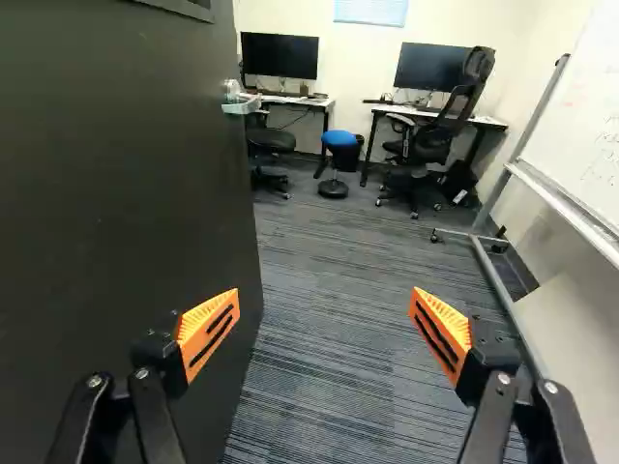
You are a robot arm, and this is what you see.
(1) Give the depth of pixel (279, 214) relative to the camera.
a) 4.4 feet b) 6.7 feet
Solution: b
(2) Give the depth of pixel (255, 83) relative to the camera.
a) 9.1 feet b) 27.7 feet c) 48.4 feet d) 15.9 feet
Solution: a
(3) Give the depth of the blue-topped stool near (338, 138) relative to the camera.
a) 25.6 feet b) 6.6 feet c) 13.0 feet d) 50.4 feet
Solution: b
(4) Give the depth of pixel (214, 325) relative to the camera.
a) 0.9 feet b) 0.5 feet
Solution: b
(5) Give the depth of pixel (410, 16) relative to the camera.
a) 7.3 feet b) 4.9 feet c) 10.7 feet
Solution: a
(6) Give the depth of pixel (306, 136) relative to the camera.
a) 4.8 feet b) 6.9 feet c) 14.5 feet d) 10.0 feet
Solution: d
